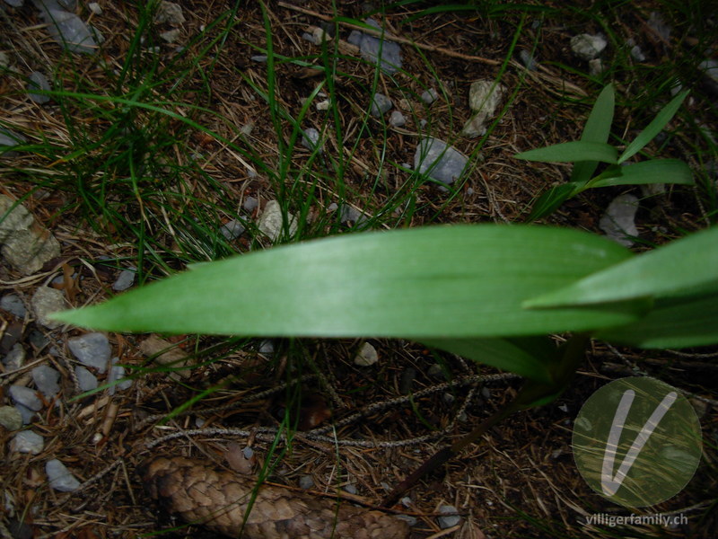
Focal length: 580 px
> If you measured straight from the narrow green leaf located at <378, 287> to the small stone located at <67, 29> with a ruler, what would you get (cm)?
21.6 cm
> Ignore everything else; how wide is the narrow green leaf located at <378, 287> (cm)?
About 2.4 cm.
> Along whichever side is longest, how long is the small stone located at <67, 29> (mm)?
Roughly 35 mm.
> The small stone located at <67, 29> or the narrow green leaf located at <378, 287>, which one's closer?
the narrow green leaf
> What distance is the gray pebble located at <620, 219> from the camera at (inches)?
About 10.9 in from the camera.
